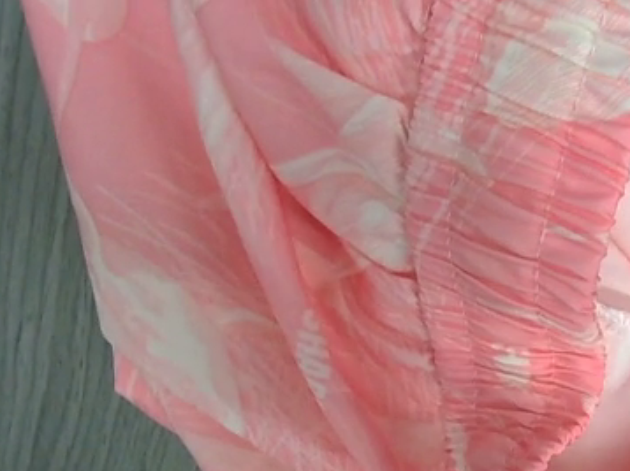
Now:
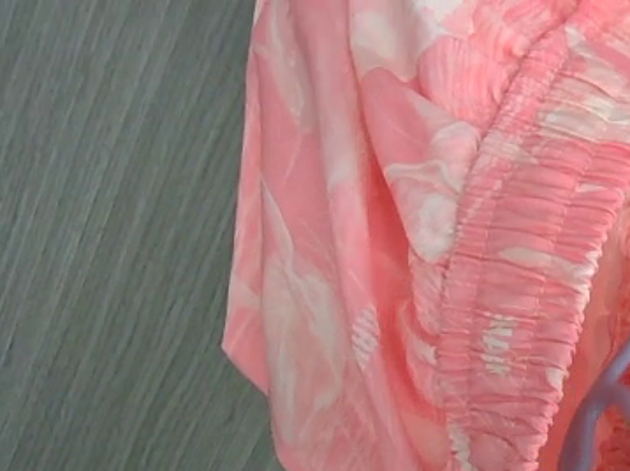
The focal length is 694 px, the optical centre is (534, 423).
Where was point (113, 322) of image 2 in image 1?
out of view
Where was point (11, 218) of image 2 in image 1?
out of view
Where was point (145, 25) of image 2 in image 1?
out of view
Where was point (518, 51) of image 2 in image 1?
out of view
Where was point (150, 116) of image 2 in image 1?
out of view
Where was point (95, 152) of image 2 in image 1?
out of view
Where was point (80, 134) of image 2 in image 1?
out of view
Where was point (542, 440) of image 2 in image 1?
moved
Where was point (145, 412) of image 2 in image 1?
out of view
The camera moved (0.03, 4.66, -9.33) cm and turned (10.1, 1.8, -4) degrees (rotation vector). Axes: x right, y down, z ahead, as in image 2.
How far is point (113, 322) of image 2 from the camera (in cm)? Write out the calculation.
Match in image 1: out of view, so can't triangulate
Depth ≈ 28.1 cm
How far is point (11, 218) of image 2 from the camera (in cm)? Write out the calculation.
Match in image 1: out of view, so can't triangulate
Depth ≈ 26.5 cm
